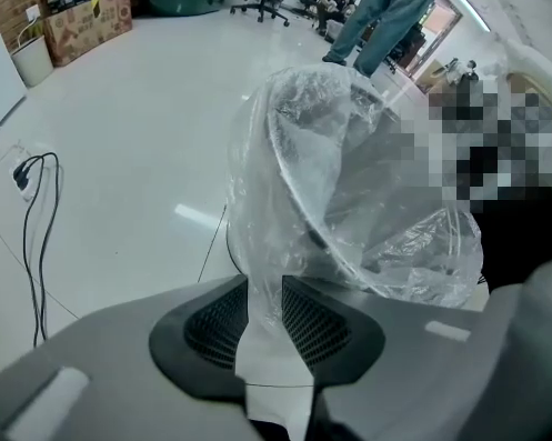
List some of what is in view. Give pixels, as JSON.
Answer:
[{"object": "bag", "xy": [266, 264]}]

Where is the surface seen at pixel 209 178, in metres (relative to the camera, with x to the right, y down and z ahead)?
(-0.164, -0.102, 0.384)

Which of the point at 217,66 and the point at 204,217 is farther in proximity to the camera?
the point at 217,66

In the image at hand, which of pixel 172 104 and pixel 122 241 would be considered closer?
pixel 122 241

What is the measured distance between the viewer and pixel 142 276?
0.276 meters

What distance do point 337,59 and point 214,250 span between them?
62.73 inches

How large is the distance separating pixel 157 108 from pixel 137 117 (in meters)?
0.071

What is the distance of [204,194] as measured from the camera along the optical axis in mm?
369

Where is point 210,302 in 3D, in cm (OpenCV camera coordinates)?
(-3.3, 4.3, 8.0)

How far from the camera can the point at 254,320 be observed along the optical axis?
1.094ft

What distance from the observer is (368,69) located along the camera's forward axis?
804mm

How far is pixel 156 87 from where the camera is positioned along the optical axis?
405mm

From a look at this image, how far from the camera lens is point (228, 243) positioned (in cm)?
35.4

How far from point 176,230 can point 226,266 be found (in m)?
0.131

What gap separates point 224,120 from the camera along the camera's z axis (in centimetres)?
45.4

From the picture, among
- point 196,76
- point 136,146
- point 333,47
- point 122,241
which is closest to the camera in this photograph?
point 122,241

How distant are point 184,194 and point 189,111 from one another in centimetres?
30.0

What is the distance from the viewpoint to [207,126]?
1.401 feet
